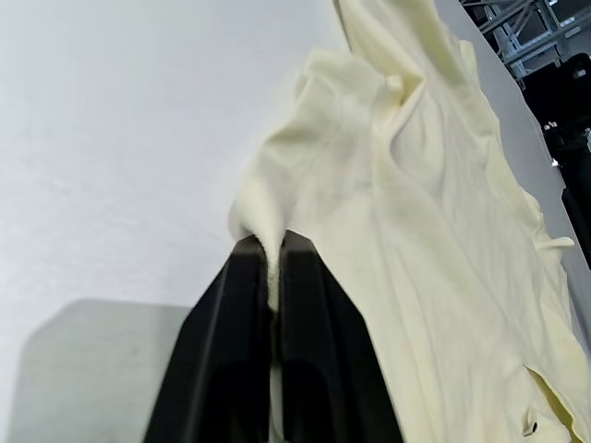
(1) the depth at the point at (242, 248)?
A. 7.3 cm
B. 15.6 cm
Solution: A.
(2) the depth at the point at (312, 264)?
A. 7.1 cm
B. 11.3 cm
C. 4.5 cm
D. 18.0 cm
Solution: A.
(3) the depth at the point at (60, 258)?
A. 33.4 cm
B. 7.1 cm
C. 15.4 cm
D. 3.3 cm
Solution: B.
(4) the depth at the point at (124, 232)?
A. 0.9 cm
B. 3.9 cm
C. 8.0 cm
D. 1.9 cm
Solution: C.
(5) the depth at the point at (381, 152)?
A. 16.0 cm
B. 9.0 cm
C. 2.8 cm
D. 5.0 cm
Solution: A.
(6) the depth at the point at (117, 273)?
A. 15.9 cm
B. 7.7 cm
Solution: B.
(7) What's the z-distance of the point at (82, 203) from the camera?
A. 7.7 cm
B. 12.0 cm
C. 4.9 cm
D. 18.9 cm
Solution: A.
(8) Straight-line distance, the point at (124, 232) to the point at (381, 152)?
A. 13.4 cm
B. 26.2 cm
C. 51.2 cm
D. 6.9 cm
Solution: A.
